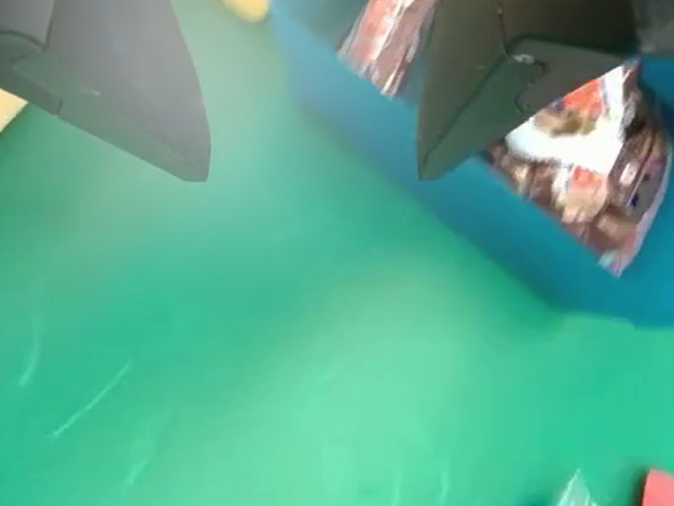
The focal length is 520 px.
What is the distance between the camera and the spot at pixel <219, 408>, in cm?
19.9 cm.
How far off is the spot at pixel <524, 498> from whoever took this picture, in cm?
20.7 cm.
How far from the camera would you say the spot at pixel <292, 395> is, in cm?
20.4 cm.
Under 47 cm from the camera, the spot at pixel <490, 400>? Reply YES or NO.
YES.
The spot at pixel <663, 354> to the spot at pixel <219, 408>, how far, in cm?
19.9 cm.
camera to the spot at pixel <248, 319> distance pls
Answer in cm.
20.7 cm.
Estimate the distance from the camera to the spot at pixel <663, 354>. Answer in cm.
22.8 cm.
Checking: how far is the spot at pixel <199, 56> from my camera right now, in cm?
22.6 cm.
